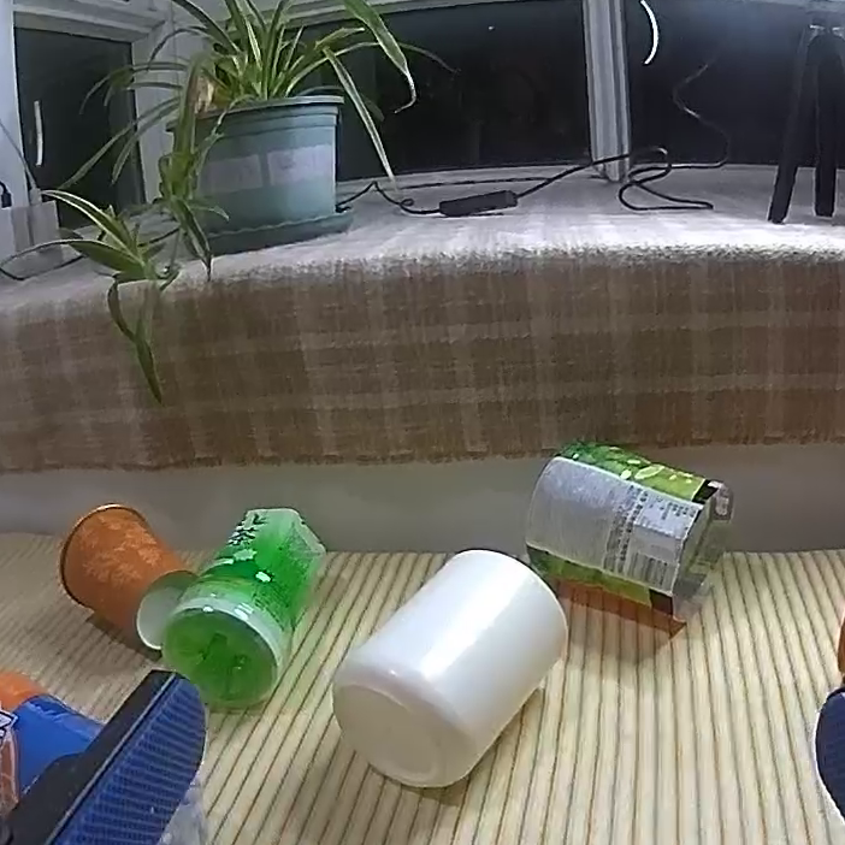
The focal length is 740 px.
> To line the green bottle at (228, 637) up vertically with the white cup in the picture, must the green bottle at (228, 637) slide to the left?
No
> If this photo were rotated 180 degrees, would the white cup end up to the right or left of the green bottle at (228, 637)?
Left
